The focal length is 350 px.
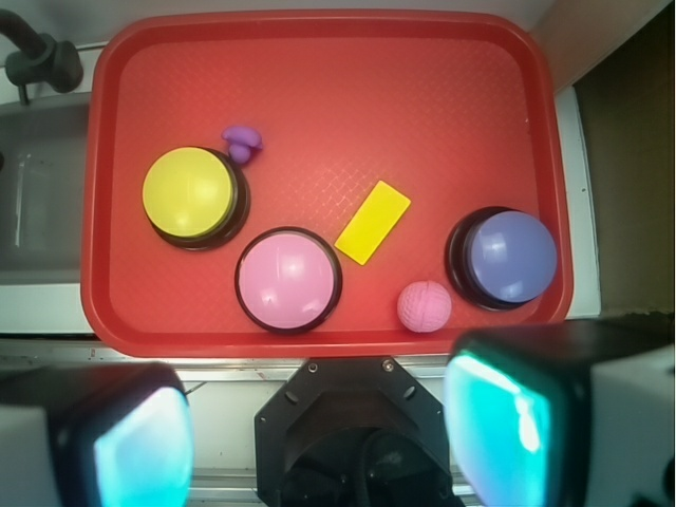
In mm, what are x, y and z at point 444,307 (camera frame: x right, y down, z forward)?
(95, 38, 267)

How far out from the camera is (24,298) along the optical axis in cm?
30.3

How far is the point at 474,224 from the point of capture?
278 mm

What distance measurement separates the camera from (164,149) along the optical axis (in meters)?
0.304

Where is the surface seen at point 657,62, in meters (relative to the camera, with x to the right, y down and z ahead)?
(0.262, -0.152, 0.230)

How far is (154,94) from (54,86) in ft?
0.330

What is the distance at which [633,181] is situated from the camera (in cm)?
27.5

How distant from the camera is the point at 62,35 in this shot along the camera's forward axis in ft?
1.002

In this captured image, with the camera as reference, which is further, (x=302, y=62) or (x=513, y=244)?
(x=302, y=62)

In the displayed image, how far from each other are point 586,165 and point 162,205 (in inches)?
15.27

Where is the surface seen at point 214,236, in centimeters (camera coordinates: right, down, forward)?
(-8.5, -1.8, 27.7)

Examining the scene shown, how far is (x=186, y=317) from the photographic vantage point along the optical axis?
29.2 centimetres

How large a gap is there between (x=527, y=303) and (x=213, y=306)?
0.267 m

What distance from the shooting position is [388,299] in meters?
0.294

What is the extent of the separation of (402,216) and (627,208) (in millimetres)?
200

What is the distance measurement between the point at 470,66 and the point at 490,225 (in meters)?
0.160

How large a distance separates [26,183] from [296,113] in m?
0.266

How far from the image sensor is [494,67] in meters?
0.313

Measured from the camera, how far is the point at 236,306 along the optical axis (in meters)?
0.293

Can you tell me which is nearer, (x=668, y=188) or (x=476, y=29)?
(x=668, y=188)
